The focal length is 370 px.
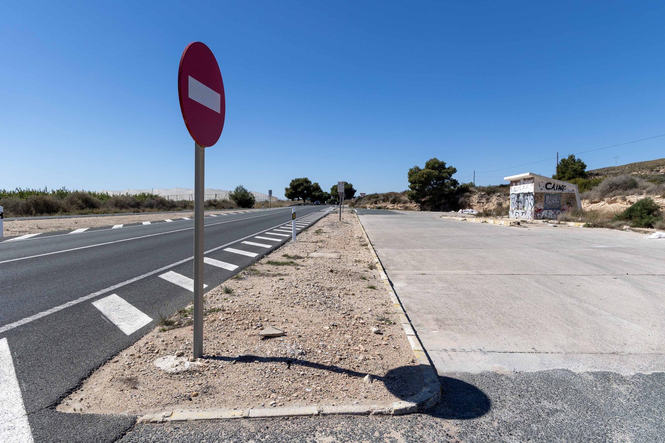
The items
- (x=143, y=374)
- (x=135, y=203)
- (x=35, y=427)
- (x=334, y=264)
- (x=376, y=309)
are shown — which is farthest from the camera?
(x=135, y=203)

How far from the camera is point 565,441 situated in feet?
7.68

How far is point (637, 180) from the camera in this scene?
29.4 meters

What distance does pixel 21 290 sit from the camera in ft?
18.2

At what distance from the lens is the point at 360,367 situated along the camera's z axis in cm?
323

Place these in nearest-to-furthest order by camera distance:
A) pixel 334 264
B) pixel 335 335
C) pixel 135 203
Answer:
pixel 335 335 < pixel 334 264 < pixel 135 203

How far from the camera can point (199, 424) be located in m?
2.41

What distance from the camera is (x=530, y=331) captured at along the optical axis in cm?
441

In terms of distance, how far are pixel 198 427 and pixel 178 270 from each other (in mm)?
5495

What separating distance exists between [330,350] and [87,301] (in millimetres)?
3736

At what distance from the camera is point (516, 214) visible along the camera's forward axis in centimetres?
2948

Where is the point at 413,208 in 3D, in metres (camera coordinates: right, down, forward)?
(12.75, -2.08, 57.91)

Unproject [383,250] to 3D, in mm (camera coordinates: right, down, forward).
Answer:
(1597, 900, 11461)

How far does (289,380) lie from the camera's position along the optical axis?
2959 millimetres

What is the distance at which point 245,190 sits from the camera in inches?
2218

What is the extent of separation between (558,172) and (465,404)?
62695 mm

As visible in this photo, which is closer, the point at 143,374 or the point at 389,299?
the point at 143,374

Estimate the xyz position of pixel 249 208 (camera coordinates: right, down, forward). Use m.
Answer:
(-11.89, -1.88, 52.50)

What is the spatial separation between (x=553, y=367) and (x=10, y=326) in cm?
569

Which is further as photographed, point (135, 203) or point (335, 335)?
point (135, 203)

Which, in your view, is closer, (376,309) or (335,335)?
(335,335)

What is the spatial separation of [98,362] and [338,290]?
11.7ft

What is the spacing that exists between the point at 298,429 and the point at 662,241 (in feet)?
54.4
